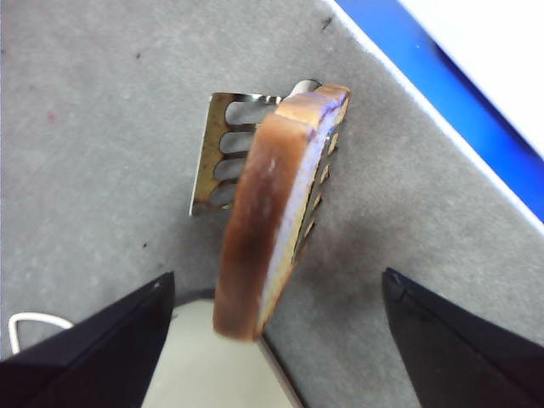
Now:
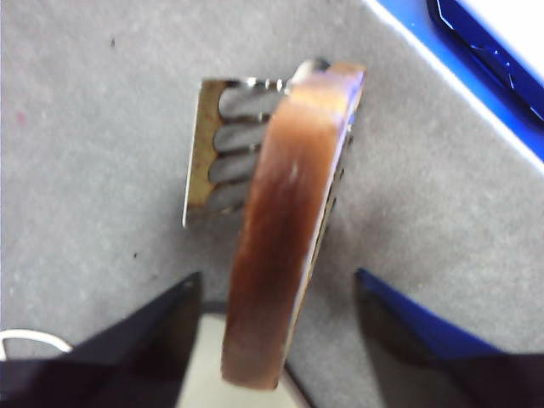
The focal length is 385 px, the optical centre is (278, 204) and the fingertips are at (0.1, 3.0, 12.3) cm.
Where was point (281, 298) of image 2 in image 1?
[258, 259]
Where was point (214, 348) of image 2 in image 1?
[210, 328]
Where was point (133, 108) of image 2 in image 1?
[152, 113]
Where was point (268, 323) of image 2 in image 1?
[248, 277]
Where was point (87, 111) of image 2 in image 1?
[111, 114]
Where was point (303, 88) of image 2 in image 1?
[287, 103]
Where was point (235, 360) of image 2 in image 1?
[222, 310]
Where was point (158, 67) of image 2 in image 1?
[176, 79]
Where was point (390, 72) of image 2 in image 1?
[370, 94]
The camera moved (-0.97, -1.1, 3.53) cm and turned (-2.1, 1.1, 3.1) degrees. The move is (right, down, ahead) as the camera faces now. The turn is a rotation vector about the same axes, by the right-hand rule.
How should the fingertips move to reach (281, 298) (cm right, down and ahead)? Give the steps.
Match in image 1: (258, 259)
Lens distortion: small
Without the rotation = (258, 259) rotated by (2.1, -1.1, -3.1) degrees = (253, 246)
Parallax in y = 246 − 298 = -52 px
Pixels from centre = 246 − 204 = 42 px
Depth = (focal length × move down − pixels from centre × move ahead) / parallax = (385 × (-1.1) − 42 × 3.53) / (-52) = (-423.5 − 148.26) / (-52) = -571.76 / (-52) = 11.0 cm
Right of the camera = (x − centre x) × depth / focal length = (281 − 278) × 11.0 / 385 = 0.1 cm
Down from the camera = (y − centre y) × depth / focal length = (298 − 204) × 11.0 / 385 = 2.7 cm
From the fingertips = (right, down, depth) − fingertips = (0.1, 2.7, 11.0) − (0.1, 3.0, 12.3) = (0.0, -0.3, -1.3) cm
Between the fingers? yes
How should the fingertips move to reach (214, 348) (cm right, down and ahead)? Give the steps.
Match in image 1: (210, 328)
Lens distortion: small
Without the rotation = (210, 328) rotated by (2.1, -1.1, -3.1) degrees = (210, 317)
Parallax in y = 317 − 348 = -31 px
Pixels from centre = 317 − 204 = 113 px
Depth = (focal length × move down − pixels from centre × move ahead) / parallax = (385 × (-1.1) − 113 × 3.53) / (-31) = (-423.5 − 398.89) / (-31) = -822.39 / (-31) = 26.5 cm
Right of the camera = (x − centre x) × depth / focal length = (214 − 278) × 26.5 / 385 = -4.4 cm
Down from the camera = (y − centre y) × depth / focal length = (348 − 204) × 26.5 / 385 = 9.9 cm
From the fingertips = (right, down, depth) − fingertips = (-4.4, 9.9, 26.5) − (0.1, 3.0, 12.3) = (-4.5, 6.9, 14.2) cm
Between the fingers? no
